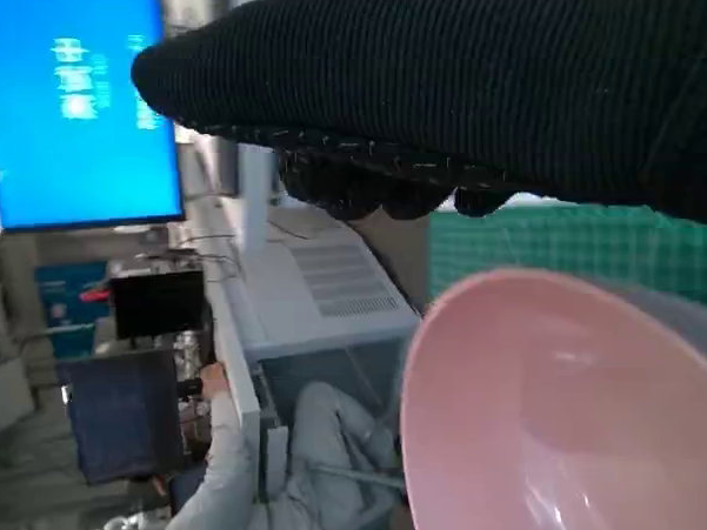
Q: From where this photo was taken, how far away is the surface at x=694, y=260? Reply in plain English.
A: 8.8 in or so.
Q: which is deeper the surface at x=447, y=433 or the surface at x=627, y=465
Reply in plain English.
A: The surface at x=447, y=433 is more distant.
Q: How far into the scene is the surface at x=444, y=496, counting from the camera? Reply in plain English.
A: It's 8.7 in away.
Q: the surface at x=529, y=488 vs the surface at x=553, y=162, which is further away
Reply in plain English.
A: Farther: the surface at x=529, y=488
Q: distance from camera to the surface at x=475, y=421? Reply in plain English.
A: I'd estimate 8.5 in.
